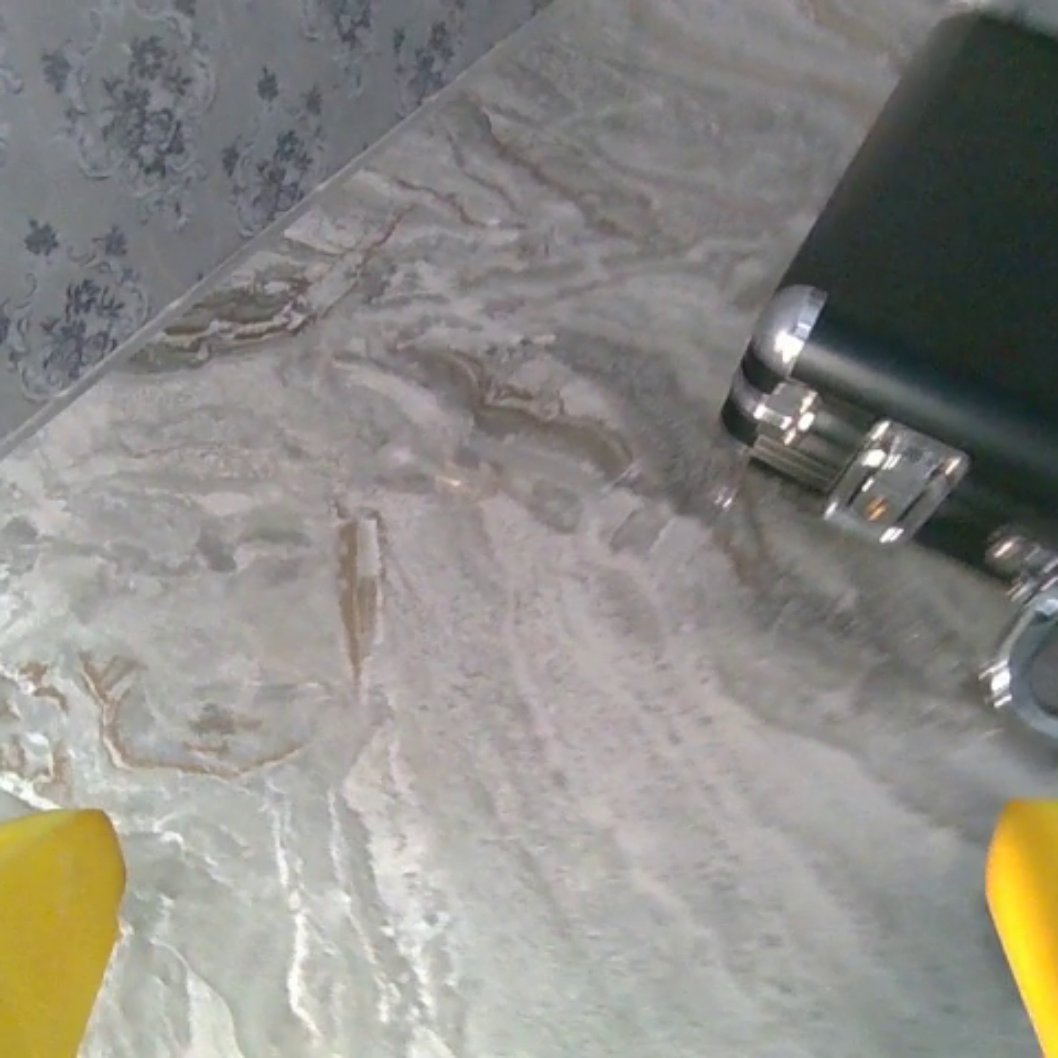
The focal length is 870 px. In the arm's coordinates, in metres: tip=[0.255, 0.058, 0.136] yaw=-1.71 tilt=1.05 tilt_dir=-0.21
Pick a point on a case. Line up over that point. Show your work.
Case: pixel (990, 353)
Where the gripper would land: (493, 993)
Error right in the image ≈ 0.120 m
Error up in the image ≈ 0.139 m
Image right, in the arm's axes = (cos(yaw), sin(yaw)) = (cos(-1.71), sin(-1.71)) = (-0.139, -0.990)
Image up, in the arm's axes = (-sin(yaw), cos(yaw)) = (0.990, -0.139)
Move = error right × image right + error up × image up = 0.120 × (-0.139, -0.990) + 0.139 × (0.990, -0.139) = (0.121, -0.138) m
New position = tip + move = (0.255, 0.058) + (0.121, -0.138) = (0.376, -0.080) m
Length of the move = √(0.121² + (-0.138)²) = 0.184 m
Lined up before moving (within 0.02 m)? 0.184 ≥ 0.02, so no
